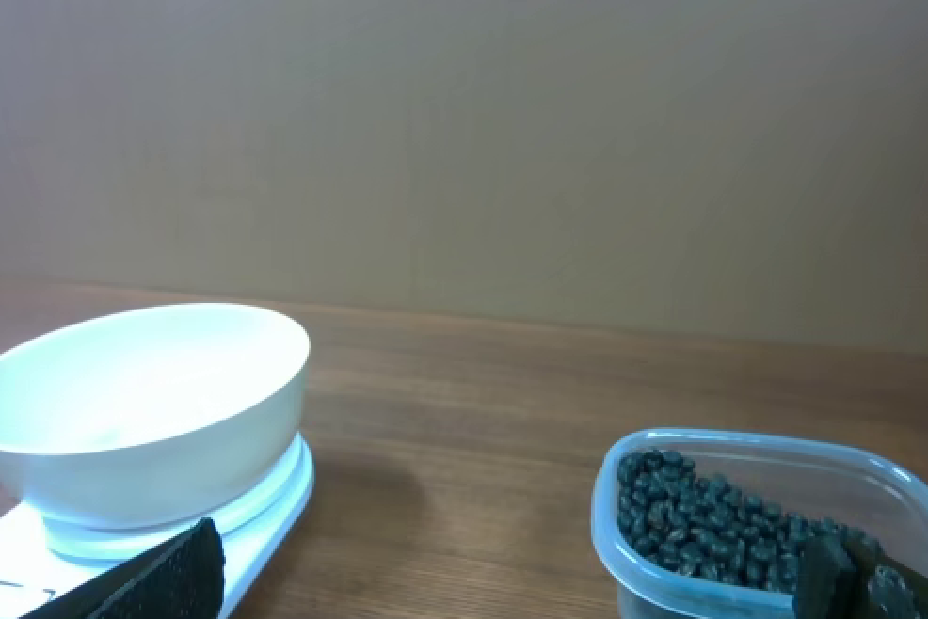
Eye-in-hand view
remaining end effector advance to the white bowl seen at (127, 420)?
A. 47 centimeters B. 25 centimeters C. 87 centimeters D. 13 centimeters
B

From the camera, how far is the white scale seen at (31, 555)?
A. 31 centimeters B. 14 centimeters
A

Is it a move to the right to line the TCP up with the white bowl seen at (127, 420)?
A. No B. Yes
A

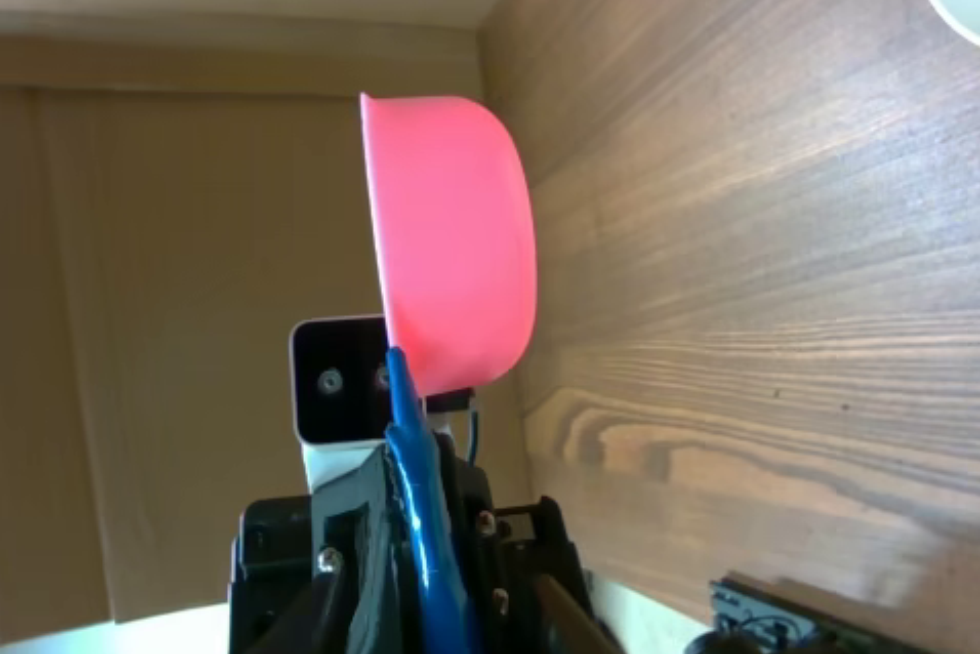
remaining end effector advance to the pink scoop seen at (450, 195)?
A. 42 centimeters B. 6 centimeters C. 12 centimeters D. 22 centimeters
B

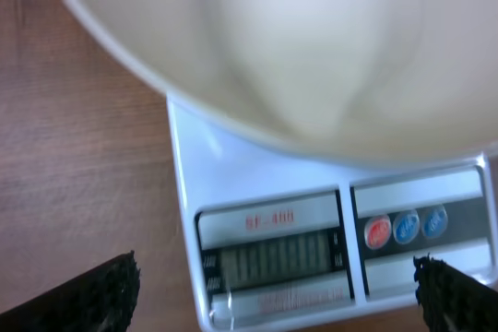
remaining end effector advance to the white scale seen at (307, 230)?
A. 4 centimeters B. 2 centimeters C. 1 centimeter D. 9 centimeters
A

